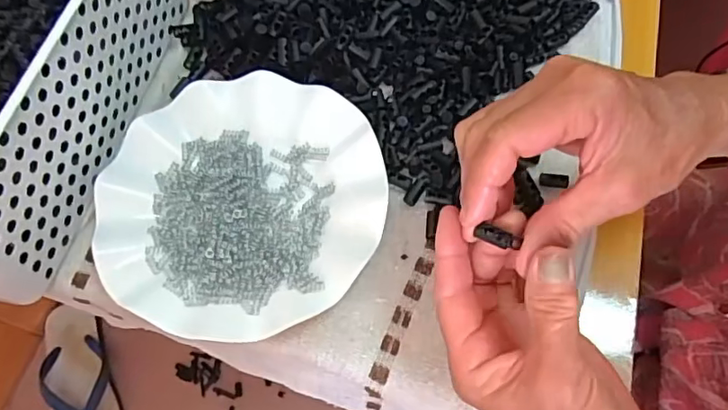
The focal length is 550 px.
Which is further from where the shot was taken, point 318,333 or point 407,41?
point 407,41

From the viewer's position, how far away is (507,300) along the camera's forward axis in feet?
1.035

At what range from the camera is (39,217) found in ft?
1.065

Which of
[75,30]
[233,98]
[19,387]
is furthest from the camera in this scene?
[19,387]

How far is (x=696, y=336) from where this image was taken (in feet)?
1.062

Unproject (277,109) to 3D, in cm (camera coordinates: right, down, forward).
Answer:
(-6.2, -6.8, 39.2)

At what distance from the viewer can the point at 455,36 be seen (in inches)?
15.99

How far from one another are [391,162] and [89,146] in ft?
0.651

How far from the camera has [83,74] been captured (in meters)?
0.333

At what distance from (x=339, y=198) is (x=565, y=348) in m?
0.173

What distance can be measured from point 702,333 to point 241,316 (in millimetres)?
272

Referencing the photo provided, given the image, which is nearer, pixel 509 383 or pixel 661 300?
pixel 509 383

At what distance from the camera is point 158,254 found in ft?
1.145

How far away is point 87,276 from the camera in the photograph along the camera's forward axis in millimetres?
359

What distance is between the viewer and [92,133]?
0.358 meters

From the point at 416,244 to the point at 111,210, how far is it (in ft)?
0.656

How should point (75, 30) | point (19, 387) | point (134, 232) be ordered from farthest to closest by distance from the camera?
point (19, 387) > point (134, 232) > point (75, 30)

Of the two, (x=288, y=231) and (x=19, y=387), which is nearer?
(x=288, y=231)

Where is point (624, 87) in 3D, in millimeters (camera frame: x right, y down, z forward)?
(115, -52, 244)

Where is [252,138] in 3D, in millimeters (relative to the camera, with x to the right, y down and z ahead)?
(-79, -47, 389)

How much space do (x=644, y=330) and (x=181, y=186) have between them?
32.6 cm

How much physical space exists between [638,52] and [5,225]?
639 mm

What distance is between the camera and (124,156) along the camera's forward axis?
0.372 m
